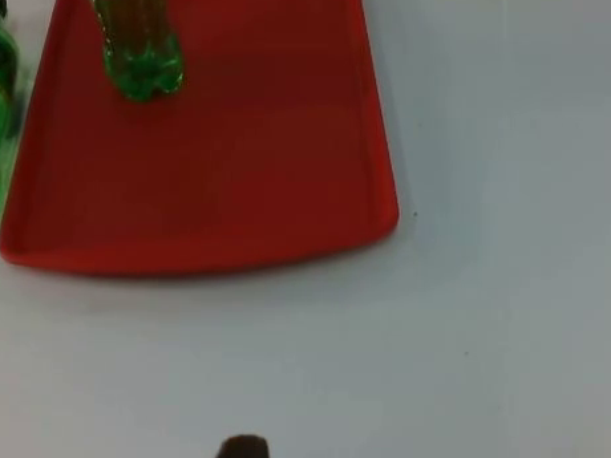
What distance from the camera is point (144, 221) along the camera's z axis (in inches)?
20.92

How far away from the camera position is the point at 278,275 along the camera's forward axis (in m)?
0.498

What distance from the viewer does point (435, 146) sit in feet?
1.877

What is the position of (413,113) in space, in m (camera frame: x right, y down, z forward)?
(0.079, -0.084, 0.598)

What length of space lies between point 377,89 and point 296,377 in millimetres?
262

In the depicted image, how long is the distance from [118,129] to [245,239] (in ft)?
0.490

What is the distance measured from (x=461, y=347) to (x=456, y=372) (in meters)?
0.018

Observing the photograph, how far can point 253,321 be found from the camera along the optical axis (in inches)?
18.70

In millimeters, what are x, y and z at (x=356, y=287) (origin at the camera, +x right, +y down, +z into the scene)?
(31, 35, 489)

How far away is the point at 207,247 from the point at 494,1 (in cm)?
35.0

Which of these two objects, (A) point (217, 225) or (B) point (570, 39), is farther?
(B) point (570, 39)

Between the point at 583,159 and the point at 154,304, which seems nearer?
the point at 154,304

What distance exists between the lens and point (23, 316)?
0.487 m

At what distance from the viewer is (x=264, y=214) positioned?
20.89 inches

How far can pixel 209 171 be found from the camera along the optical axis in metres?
0.561

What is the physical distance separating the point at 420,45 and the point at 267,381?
0.331 meters

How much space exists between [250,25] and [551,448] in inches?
16.68

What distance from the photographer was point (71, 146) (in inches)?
23.06

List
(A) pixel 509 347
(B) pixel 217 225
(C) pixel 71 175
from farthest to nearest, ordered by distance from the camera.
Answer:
(C) pixel 71 175
(B) pixel 217 225
(A) pixel 509 347

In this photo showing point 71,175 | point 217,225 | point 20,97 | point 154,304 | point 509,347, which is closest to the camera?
point 509,347

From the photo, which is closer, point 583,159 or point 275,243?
point 275,243

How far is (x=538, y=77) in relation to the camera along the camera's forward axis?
618 mm

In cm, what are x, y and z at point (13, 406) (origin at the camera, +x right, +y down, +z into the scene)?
(-16.0, 9.8, 44.4)
